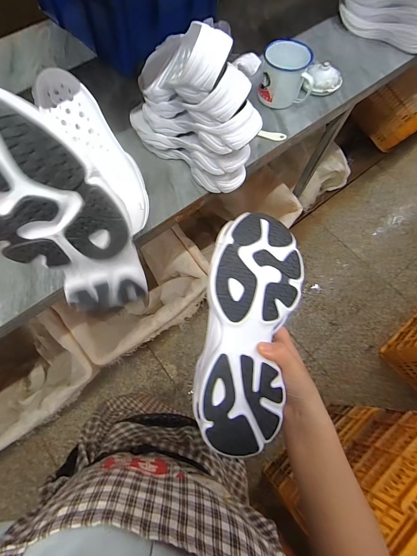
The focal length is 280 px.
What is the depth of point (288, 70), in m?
0.603
